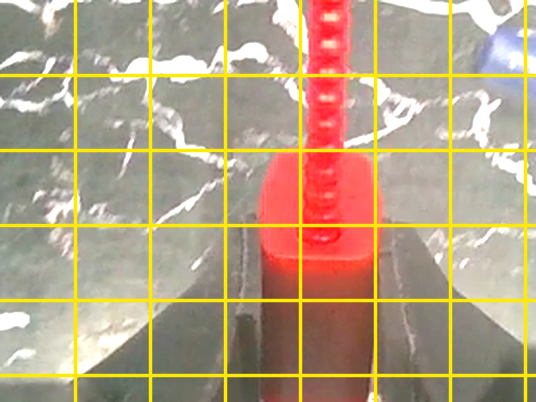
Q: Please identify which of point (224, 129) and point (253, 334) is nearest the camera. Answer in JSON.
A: {"value": "point (253, 334)"}
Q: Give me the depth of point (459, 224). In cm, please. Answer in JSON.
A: {"value_cm": 29.9}
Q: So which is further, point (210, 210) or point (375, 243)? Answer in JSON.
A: {"value": "point (210, 210)"}
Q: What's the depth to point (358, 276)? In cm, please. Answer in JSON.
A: {"value_cm": 11.8}
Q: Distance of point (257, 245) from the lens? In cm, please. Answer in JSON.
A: {"value_cm": 12.6}
